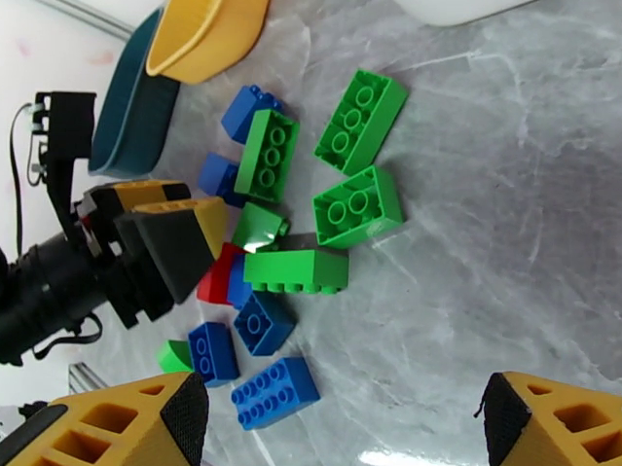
The yellow tray @ (210, 25) sits, compared with the long green brick @ (350, 142), to the left in the photo.
toward the yellow tray @ (210, 25), the camera-relative depth direction for the blue brick @ (280, 390): farther
Considering only the image's vertical axis, the way the yellow tray @ (210, 25) lies from the long green brick @ (350, 142) is up.
